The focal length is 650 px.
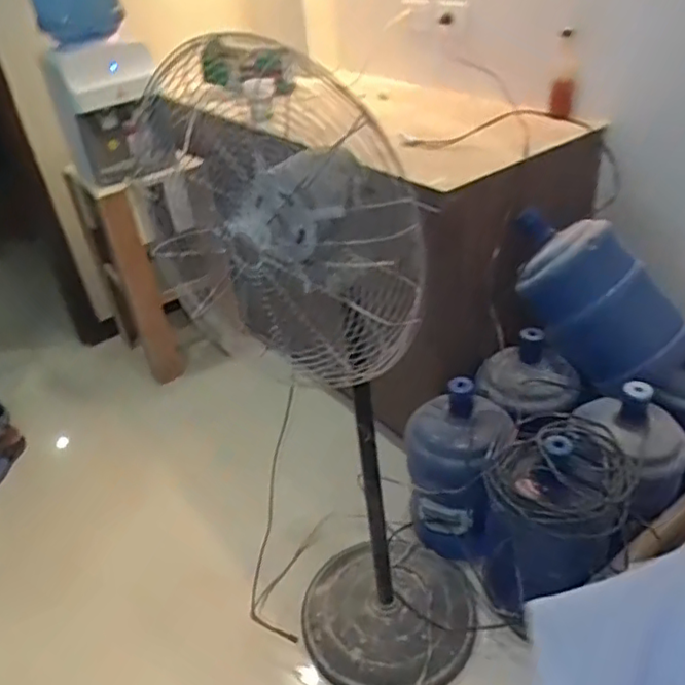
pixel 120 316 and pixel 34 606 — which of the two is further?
pixel 120 316

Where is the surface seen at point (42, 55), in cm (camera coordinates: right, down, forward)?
(-94.5, -90.5, 205.2)

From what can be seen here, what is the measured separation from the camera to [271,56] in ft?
7.214

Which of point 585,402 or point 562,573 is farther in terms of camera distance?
point 585,402

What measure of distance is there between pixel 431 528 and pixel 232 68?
168.7 centimetres

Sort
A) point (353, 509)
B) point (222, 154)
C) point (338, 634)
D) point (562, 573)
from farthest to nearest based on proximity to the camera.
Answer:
point (353, 509), point (338, 634), point (562, 573), point (222, 154)

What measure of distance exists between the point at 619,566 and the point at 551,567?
15.5cm

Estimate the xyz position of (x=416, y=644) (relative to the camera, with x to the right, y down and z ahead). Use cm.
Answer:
(16.1, 66.0, 139.5)

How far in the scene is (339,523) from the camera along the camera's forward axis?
1.651 meters

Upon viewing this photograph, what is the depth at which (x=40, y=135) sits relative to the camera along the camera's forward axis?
7.322 feet

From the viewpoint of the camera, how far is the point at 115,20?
1.948m

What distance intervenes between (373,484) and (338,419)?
268 mm

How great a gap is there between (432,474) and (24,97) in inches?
72.77

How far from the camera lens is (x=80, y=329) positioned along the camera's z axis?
105.55 inches

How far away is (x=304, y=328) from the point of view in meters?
1.012

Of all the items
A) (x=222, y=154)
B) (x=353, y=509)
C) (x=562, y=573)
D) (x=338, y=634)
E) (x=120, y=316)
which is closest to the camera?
(x=222, y=154)

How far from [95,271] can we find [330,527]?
4.631ft

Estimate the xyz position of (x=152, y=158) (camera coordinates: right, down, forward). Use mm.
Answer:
(-619, -598, 2121)

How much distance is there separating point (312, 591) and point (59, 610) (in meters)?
0.595

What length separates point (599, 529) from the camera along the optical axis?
1232mm

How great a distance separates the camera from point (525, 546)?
49.43 inches

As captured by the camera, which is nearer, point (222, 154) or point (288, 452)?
point (222, 154)

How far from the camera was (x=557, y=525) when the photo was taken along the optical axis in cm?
122.9
